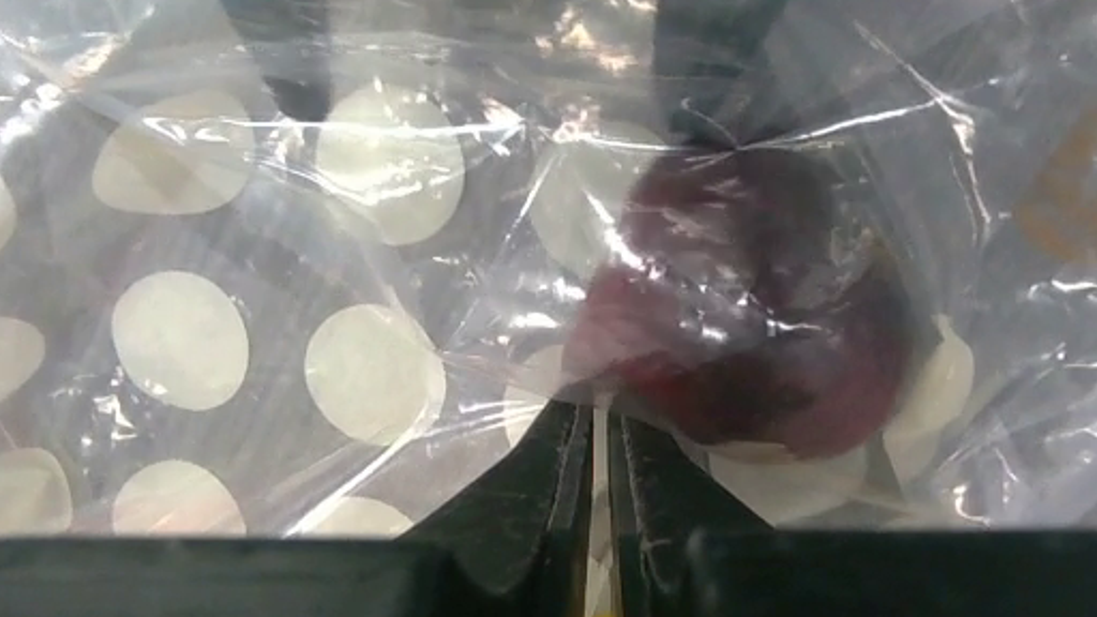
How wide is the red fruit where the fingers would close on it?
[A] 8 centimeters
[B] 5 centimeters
[B]
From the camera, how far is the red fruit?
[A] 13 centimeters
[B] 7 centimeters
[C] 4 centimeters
[A]
